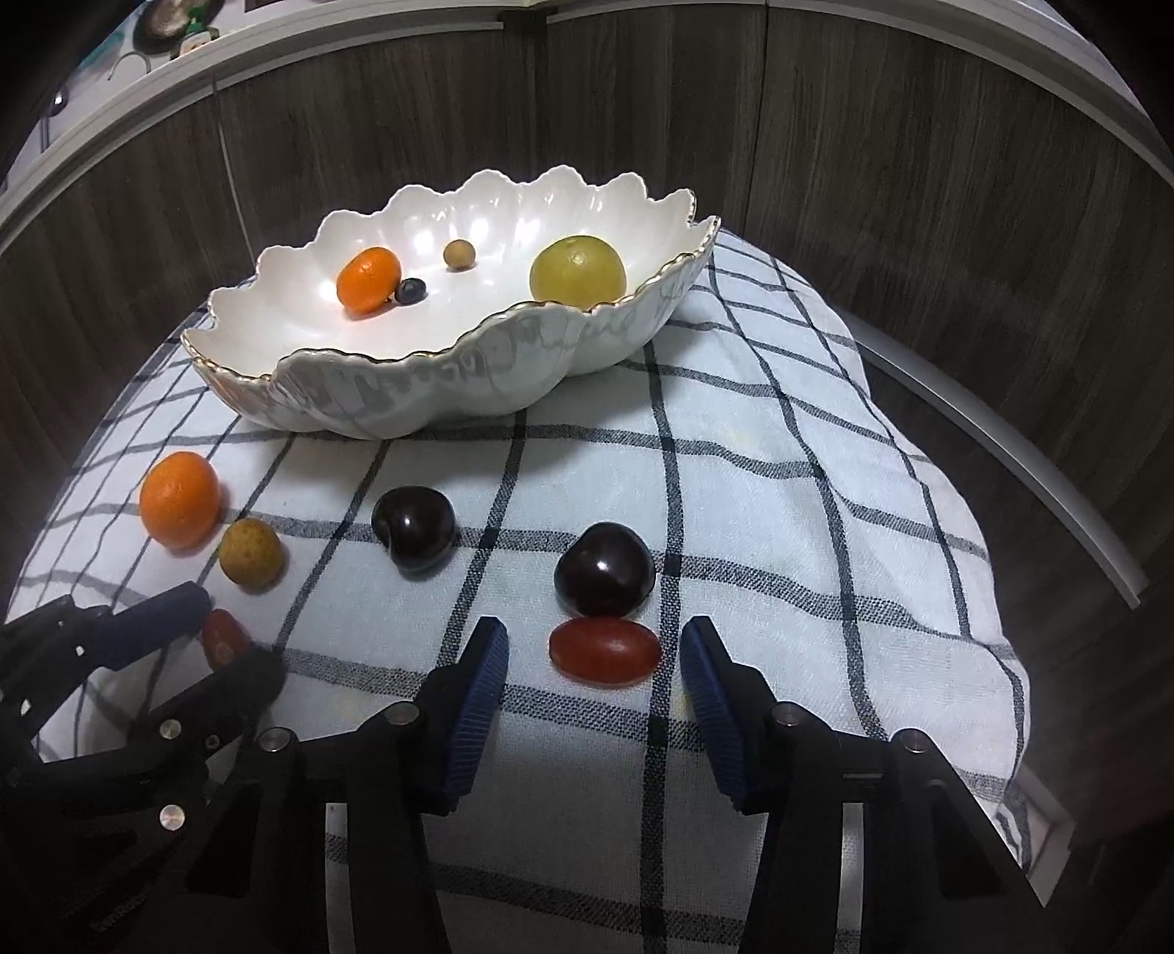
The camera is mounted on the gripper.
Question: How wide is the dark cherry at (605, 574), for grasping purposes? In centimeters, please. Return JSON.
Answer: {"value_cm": 2.7}

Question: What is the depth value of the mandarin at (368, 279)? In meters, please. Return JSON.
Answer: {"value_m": 0.229}

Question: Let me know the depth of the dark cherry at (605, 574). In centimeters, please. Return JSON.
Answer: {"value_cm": 11.8}

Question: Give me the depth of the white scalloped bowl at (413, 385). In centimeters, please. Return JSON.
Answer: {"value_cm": 12.5}

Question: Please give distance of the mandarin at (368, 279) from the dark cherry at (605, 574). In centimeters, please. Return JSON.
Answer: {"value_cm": 23.8}

